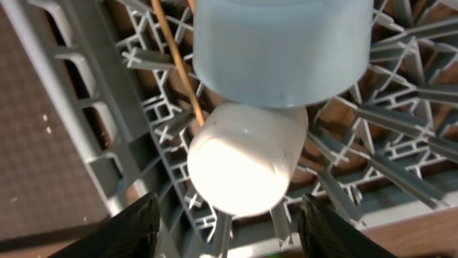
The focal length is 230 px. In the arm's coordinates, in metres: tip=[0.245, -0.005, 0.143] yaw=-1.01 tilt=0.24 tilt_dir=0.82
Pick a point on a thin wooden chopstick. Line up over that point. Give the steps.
Thin wooden chopstick: at (175, 59)
Where the gripper would land: (230, 179)
Offset right in the image ≈ -0.056 m
Offset up in the image ≈ 0.072 m
Image right, in the arm's axes = (cos(yaw), sin(yaw)) = (cos(-1.01), sin(-1.01)) = (0.532, -0.847)
Image up, in the arm's axes = (-sin(yaw), cos(yaw)) = (0.847, 0.532)
Move = offset right × image right + offset up × image up = -0.056 × (0.532, -0.847) + 0.072 × (0.847, 0.532) = (0.031, 0.086) m
Target = tip + move = (0.245, -0.005) + (0.031, 0.086) = (0.276, 0.081) m
Distance to move = √(0.031² + 0.086²) = 0.091 m
Lined up already (within 0.02 m)? 0.091 ≥ 0.02, so no
